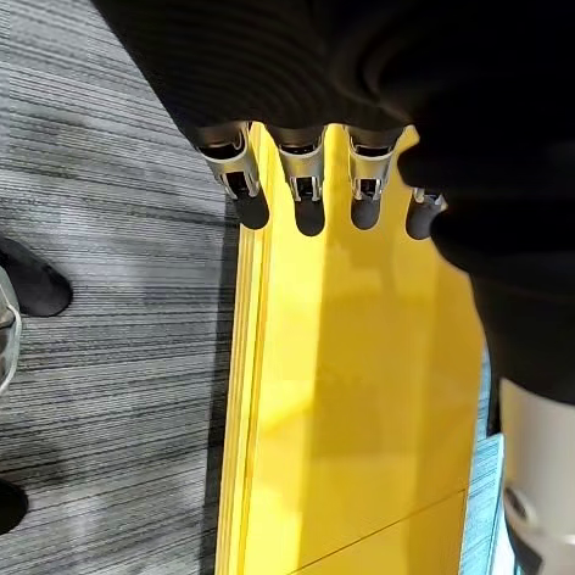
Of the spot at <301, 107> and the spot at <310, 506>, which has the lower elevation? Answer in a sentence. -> The spot at <310, 506> is lower.
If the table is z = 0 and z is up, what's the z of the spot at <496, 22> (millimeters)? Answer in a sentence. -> It's 324 millimetres up.
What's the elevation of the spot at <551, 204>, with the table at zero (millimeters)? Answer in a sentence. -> It's 327 millimetres up.
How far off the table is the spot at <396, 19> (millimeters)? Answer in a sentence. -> Its height is 314 millimetres.
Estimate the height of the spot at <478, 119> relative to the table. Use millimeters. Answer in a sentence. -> It's 320 millimetres up.
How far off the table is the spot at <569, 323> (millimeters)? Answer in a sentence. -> It's 328 millimetres up.
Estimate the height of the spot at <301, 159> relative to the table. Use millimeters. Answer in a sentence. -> It's 227 millimetres up.
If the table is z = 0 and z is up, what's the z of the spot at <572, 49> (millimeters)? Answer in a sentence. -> It's 331 millimetres up.
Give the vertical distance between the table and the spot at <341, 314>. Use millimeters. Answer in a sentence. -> It's 0 millimetres up.
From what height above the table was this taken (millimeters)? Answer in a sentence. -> The camera is at 351 millimetres.
